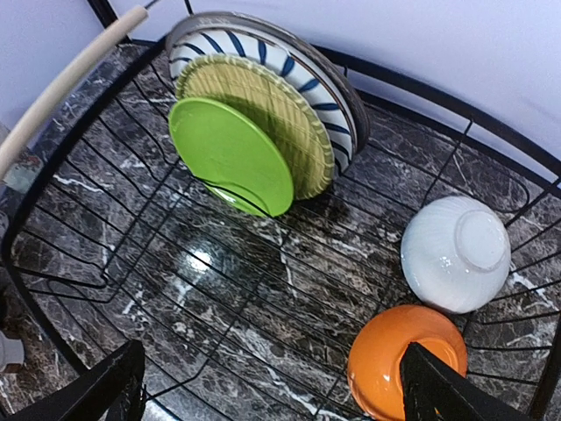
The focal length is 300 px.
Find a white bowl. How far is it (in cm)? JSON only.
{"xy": [454, 241], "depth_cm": 21.8}
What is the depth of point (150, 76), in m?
0.477
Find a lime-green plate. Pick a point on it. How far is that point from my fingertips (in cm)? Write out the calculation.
Where the fingertips would meet: pixel (273, 363), depth ~ 9.4 cm
Lime-green plate: pixel (224, 149), depth ~ 28.7 cm
Ahead = object depth - fingertip depth = 28.7 - 9.4 = 19.3 cm
Right of the fingertips ~ -4.7 cm
Down from the fingertips ~ -11.2 cm
Distance = sqrt(ahead**2 + right**2 + down**2) = sqrt(19.3**2 + (-4.7)**2 + (-11.2)**2) = 22.8 cm
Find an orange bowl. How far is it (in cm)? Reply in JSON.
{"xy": [379, 348], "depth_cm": 21.7}
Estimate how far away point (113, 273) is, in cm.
34.2
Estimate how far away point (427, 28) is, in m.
0.269
